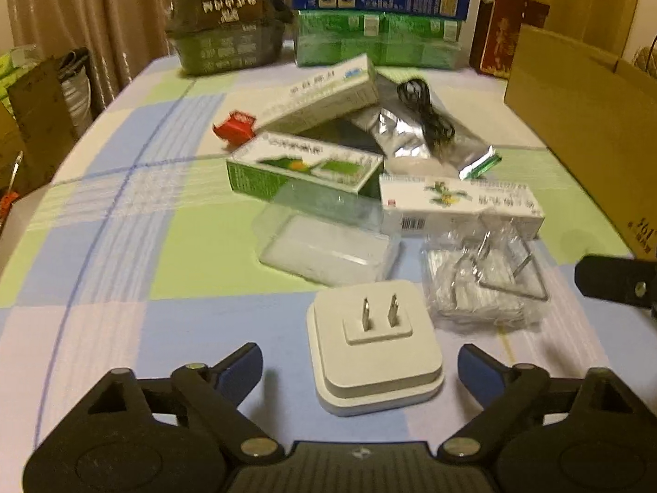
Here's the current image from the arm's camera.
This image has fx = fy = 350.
(1) If the cardboard box at (577,118) is the reference, is the white square plug adapter closer to the camera or farther away?
Solution: closer
(2) relative to the white square plug adapter, is the cardboard box at (577,118) left or right in the picture?
Solution: right
(3) Quick one: in the image, is the white square plug adapter down or up from the cardboard box at (577,118)?
Solution: down
(4) Is the white square plug adapter narrow enough to fit between the fingers when they open to 30 millimetres? (Y/N)
Solution: N
